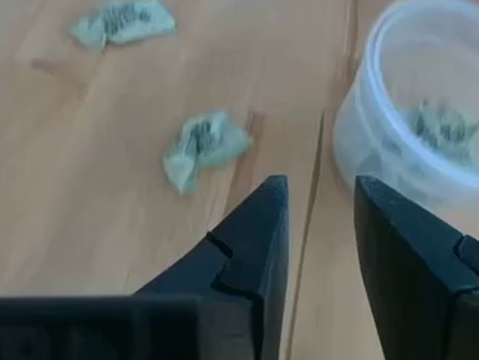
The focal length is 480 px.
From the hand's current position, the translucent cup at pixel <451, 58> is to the right.
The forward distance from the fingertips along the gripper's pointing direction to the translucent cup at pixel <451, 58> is 16.9 cm.
